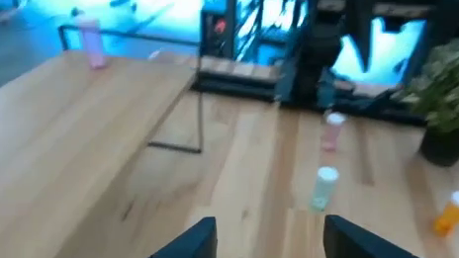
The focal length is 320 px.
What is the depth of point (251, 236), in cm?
41.5
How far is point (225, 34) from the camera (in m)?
2.078
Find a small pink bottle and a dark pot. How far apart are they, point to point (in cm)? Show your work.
Small pink bottle: at (86, 23), depth ≈ 38.6 cm
Dark pot: at (445, 146), depth ≈ 53.2 cm
Gap across the image ≈ 54.8 cm
Depth gap = 53.2 - 38.6 = 14.6 cm
Distance = √(gap across the image² + depth gap²) = √(54.8² + 14.6²) = 56.7 cm
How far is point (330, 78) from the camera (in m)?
0.684
